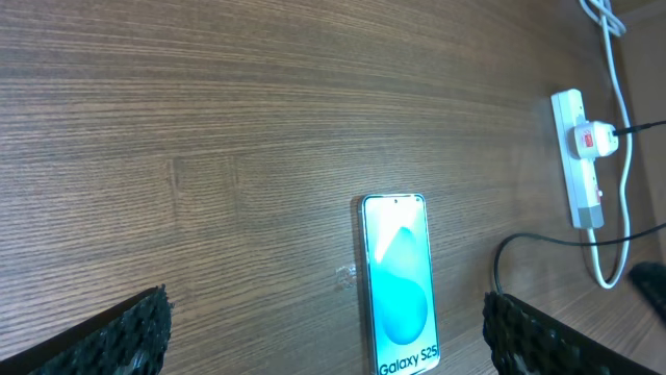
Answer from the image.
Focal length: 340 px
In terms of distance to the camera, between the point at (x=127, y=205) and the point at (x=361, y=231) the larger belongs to the point at (x=361, y=231).
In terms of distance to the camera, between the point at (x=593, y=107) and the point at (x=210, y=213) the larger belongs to the point at (x=593, y=107).
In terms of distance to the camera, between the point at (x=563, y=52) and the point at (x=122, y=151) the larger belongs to the point at (x=563, y=52).
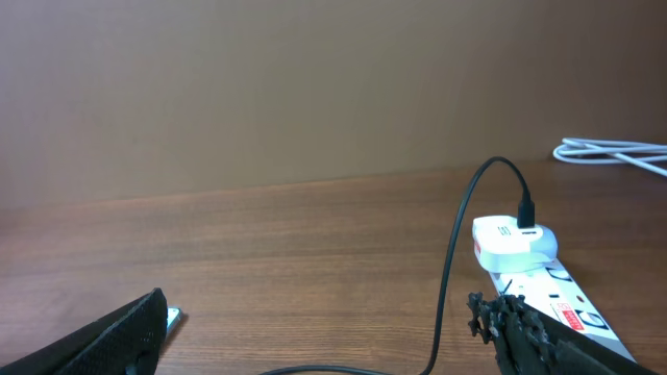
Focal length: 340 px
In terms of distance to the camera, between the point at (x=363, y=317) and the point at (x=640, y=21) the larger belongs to the point at (x=640, y=21).
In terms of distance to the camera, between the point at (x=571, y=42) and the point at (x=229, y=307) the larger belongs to the point at (x=571, y=42).
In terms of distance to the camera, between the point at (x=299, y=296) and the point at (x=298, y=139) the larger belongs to the point at (x=298, y=139).
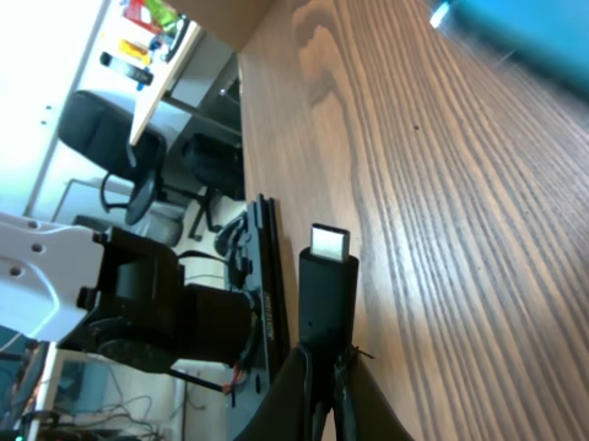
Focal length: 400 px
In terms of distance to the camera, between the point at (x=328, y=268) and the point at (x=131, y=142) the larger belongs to the point at (x=131, y=142).
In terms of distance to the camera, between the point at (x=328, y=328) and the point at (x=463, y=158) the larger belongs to the point at (x=463, y=158).
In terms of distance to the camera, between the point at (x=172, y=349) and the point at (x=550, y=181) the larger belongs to the point at (x=172, y=349).
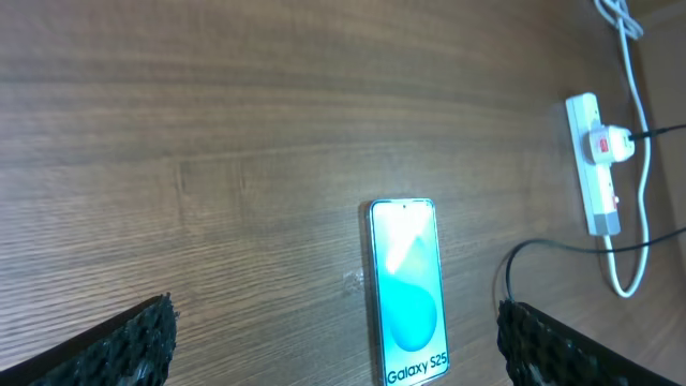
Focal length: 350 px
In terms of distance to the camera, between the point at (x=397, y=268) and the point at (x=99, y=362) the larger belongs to the point at (x=397, y=268).
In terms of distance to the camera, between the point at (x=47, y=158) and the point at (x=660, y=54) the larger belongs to the point at (x=660, y=54).
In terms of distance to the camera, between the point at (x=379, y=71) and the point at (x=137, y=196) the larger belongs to the point at (x=379, y=71).
